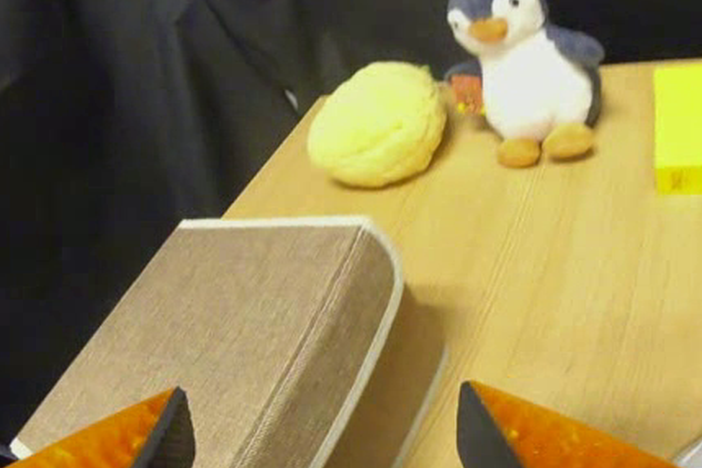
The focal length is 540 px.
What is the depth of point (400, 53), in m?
1.040
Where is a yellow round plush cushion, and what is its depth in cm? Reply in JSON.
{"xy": [373, 136], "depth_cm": 62.2}
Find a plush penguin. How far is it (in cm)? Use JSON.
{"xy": [540, 84], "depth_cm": 54.6}
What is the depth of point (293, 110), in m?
1.362
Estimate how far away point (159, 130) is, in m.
1.248
